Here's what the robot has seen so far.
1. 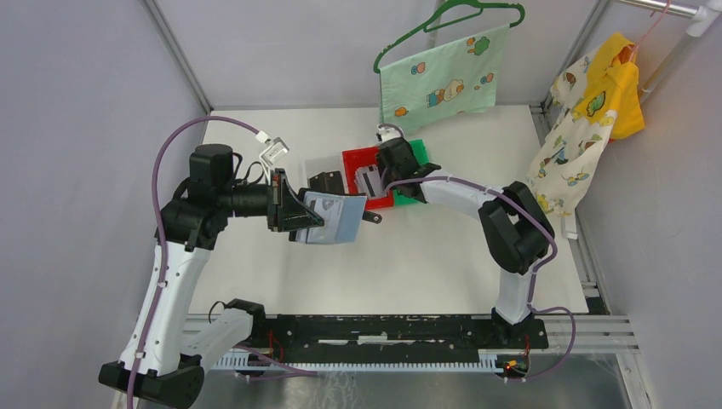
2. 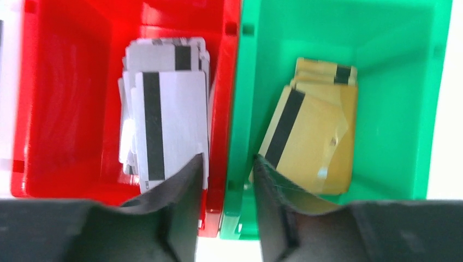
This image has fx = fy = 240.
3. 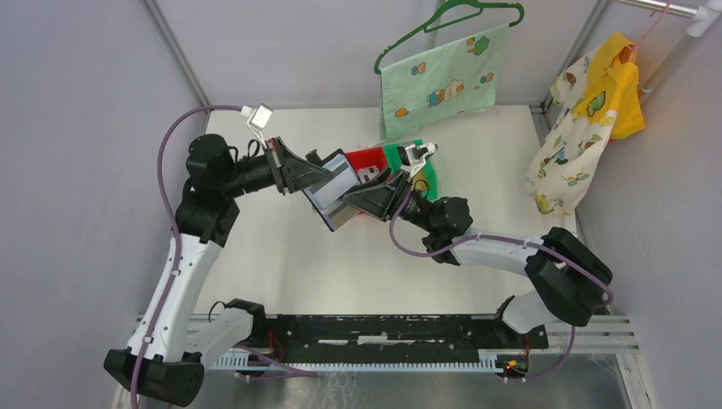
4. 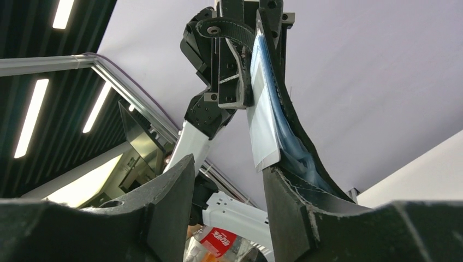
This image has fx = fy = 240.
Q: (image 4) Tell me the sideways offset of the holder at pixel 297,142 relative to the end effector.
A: Right by 0.031 meters
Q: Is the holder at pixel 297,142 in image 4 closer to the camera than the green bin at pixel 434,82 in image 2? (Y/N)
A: Y
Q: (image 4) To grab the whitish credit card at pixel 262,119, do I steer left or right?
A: Right
